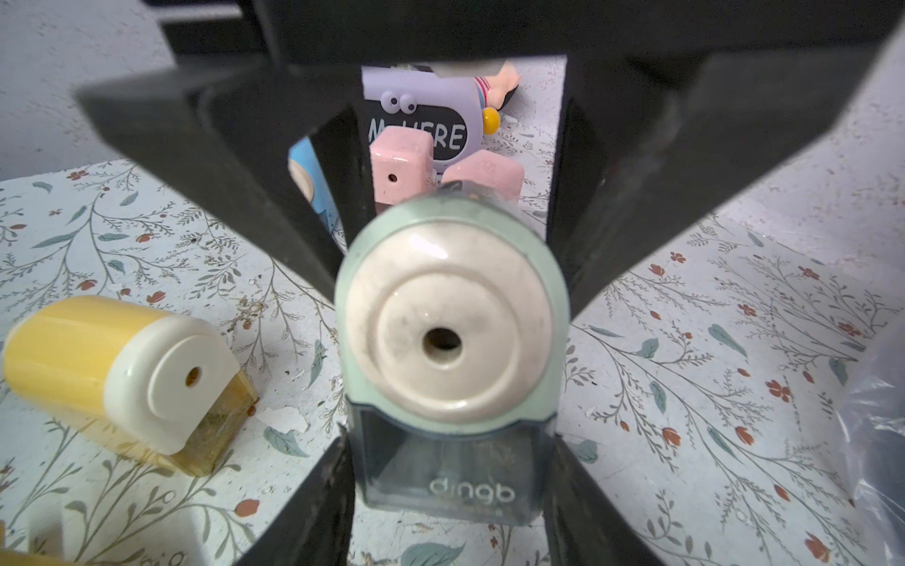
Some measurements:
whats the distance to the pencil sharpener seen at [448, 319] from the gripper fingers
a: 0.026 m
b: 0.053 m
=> b: 0.053 m
